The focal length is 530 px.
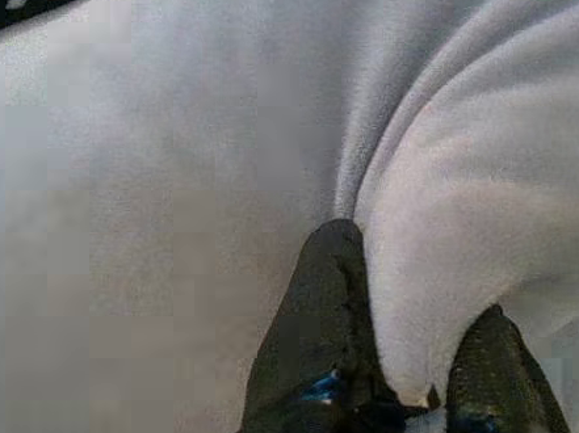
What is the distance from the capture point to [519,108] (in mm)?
78

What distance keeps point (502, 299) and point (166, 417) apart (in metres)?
0.059

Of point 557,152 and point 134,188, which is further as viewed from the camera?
point 134,188

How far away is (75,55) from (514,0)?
0.274ft

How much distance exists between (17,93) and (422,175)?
0.080 meters

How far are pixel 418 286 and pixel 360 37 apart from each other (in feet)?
0.173

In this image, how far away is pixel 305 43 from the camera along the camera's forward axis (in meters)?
0.101

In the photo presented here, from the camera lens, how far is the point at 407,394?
0.063 meters

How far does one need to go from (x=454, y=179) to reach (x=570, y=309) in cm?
3.3

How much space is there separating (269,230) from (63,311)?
38 millimetres

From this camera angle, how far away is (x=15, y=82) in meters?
0.108

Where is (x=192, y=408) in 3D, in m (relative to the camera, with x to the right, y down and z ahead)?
(-0.016, 0.033, 0.093)

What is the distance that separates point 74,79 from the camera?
0.350 ft

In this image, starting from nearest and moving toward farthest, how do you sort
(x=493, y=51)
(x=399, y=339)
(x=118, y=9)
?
(x=399, y=339) < (x=493, y=51) < (x=118, y=9)

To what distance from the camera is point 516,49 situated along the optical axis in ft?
0.272

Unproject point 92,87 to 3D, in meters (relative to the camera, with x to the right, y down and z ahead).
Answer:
(-0.038, -0.025, 0.106)

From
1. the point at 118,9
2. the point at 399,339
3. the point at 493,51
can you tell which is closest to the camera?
the point at 399,339

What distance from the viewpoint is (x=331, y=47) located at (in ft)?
0.329

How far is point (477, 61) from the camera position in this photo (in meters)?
0.087

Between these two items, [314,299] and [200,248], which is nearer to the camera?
[314,299]

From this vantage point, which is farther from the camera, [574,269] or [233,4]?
[233,4]

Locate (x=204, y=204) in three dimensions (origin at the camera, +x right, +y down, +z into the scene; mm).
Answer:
(-16, -2, 102)

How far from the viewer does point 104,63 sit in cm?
10.7
